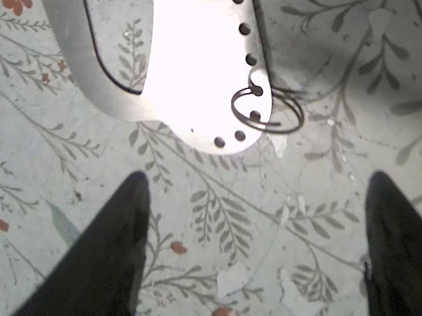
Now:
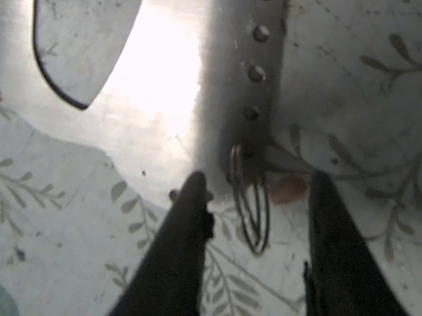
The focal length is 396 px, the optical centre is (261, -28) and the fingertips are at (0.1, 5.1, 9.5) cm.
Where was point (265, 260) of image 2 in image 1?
[245, 182]
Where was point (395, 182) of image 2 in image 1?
[329, 105]
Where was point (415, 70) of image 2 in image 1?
[323, 11]
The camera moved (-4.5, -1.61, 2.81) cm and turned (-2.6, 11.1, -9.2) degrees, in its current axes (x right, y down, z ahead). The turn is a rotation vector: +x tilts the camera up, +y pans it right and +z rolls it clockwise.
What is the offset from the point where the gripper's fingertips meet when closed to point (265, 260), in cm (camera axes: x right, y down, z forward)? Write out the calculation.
In image 1: (245, 182)
Lens distortion: small
Without the rotation = (245, 182) rotated by (2.6, -11.1, 9.2) degrees = (135, 155)
Disparity in x = 135 - 265 = -130 px
Pixels from centre = 135 - 261 = -126 px
Depth = (focal length * move right - pixels from centre * move ahead) / disparity = (396 * (-4.5) - (-126) * 2.81) / (-130) = (-1782 - (-354.06)) / (-130) = -1427.94 / (-130) = 11.0 cm
Right of the camera ≈ 0.1 cm
Down from the camera ≈ 7.5 cm
Offset = (right, down, depth) - fingertips = (0.1, 7.5, 11.0) - (0.1, 5.1, 9.5) = (0.0, 2.4, 1.5) cm
Would the fingertips close on that exact spot? no
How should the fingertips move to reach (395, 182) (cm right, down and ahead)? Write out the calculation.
In image 1: (329, 105)
Lens distortion: small
Without the rotation = (329, 105) rotated by (2.6, -11.1, 9.2) degrees = (231, 87)
Disparity in x = 231 - 395 = -164 px
Pixels from centre = 231 - 261 = -30 px
Depth = (focal length * move right - pixels from centre * move ahead) / disparity = (396 * (-4.5) - (-30) * 2.81) / (-164) = (-1782 - (-84.3)) / (-164) = -1697.7 / (-164) = 10.4 cm
Right of the camera ≈ 3.5 cm
Down from the camera ≈ 5.1 cm
Offset = (right, down, depth) - fingertips = (3.5, 5.1, 10.4) - (0.1, 5.1, 9.5) = (3.4, 0.0, 0.9) cm
Would the fingertips close on that exact spot? maybe
